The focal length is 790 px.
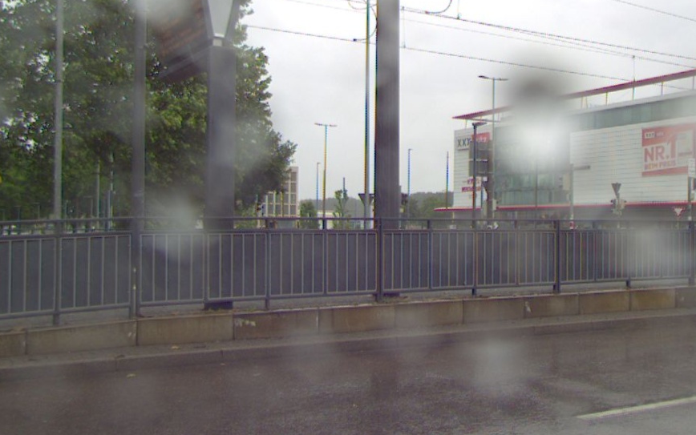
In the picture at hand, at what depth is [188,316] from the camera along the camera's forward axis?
26.2 feet

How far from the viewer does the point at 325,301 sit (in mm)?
8807

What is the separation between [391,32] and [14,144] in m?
31.3

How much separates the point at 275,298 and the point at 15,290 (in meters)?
2.72

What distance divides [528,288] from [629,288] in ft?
6.21

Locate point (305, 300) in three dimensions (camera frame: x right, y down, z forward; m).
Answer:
(-0.45, 0.87, 8.63)

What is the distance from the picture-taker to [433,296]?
9.53 m

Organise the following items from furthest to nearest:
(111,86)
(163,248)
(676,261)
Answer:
(111,86)
(676,261)
(163,248)

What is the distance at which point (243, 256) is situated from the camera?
332 inches

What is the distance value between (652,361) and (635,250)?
161cm

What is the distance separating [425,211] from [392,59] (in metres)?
1.86

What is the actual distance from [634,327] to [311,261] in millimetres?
4591

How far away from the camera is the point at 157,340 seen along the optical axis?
7.72m

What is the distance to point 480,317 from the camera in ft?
31.8

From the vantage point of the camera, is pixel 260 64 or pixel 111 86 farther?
pixel 260 64

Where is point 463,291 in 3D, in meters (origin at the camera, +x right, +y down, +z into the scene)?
(1.42, 0.87, 9.66)

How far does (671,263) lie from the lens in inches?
468

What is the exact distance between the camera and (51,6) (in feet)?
24.6

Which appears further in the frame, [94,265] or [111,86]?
[111,86]

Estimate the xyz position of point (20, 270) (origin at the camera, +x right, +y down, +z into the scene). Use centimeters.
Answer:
(-300, 47, 734)

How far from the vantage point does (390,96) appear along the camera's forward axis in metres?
9.70

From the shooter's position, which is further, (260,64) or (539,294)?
(260,64)

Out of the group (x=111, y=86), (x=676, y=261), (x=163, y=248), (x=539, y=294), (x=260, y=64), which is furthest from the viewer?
(x=260, y=64)
